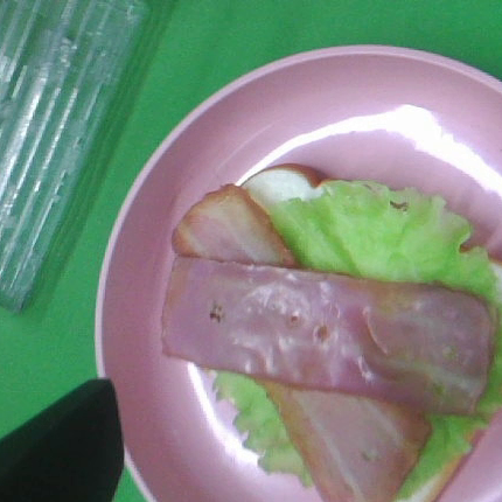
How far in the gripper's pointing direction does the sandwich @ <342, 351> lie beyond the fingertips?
around 7.7cm

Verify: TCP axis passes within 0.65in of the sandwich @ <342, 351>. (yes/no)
no

